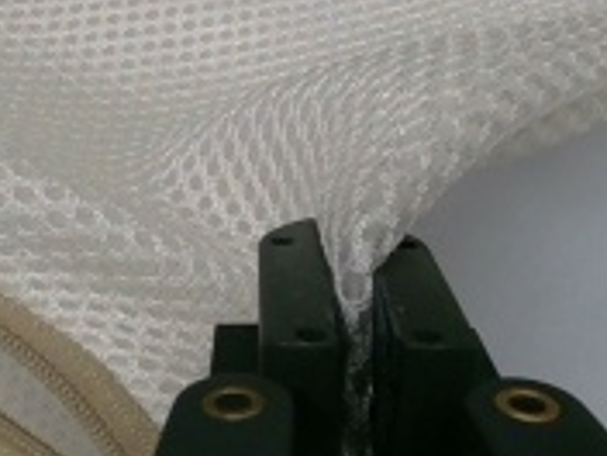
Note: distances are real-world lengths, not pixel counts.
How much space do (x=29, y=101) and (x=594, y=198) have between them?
0.422ft

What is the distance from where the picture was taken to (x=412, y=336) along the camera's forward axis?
0.08 m

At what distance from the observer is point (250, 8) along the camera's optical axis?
0.602 ft

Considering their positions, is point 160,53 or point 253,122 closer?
point 253,122

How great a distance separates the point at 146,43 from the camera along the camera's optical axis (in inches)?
7.03

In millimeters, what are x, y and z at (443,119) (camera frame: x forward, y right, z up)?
(105, 19, 15)

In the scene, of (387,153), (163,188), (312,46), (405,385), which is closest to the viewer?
(405,385)

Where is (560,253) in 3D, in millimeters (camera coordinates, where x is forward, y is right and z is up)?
(166, 56, -6)

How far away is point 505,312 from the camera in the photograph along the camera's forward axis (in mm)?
159

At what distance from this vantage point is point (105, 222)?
0.373ft

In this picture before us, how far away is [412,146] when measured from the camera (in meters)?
0.10

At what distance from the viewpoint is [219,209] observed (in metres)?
0.13

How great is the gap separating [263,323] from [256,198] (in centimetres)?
5.2

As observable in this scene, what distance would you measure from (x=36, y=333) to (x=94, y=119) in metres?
0.07

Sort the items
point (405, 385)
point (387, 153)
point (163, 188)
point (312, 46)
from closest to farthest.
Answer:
point (405, 385), point (387, 153), point (163, 188), point (312, 46)

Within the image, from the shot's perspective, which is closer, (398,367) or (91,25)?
(398,367)

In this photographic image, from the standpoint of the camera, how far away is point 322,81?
14.1 centimetres

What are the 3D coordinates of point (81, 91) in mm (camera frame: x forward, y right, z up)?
(171, -51, 31)

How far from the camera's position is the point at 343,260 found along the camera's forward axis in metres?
0.10

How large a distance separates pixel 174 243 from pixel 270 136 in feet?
0.11

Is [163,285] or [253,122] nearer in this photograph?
[163,285]

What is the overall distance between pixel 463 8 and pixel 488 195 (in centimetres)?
4.3

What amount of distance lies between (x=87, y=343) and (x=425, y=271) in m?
0.05
